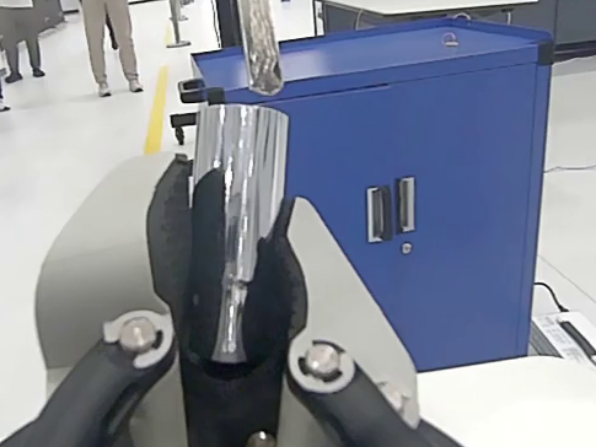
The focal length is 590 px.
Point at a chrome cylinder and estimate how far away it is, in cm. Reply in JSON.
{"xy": [239, 139], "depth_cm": 11.7}
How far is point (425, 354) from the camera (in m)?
1.237
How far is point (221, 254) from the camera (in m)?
0.112
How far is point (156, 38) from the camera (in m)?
6.097
